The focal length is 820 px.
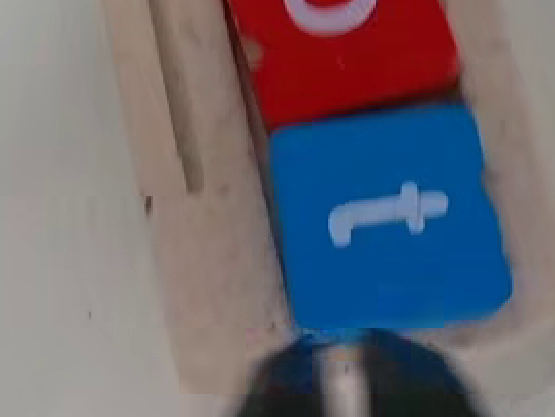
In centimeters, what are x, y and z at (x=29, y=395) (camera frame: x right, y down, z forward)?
(-4.2, 3.1, 13.6)

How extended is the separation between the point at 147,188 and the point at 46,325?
2.9cm

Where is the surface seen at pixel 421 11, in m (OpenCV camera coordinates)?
(0.022, -0.030, 0.128)

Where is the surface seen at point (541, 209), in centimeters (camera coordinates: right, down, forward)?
(4.2, 0.0, 13.0)

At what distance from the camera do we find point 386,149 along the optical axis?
0.120 metres

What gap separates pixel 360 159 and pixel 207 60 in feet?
0.113

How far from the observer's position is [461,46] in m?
0.132

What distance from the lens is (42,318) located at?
0.452 ft

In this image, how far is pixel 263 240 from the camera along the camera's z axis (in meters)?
0.128

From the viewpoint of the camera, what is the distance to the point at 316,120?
0.407 ft

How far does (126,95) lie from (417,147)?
5.1cm

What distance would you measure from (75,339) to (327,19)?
0.066 meters

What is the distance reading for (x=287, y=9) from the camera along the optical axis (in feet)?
0.427

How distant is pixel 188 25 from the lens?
0.140 m

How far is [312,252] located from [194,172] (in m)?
0.028

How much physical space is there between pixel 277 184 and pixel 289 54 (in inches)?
0.84

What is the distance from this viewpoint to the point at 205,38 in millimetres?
139

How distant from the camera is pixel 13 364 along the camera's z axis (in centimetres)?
13.7
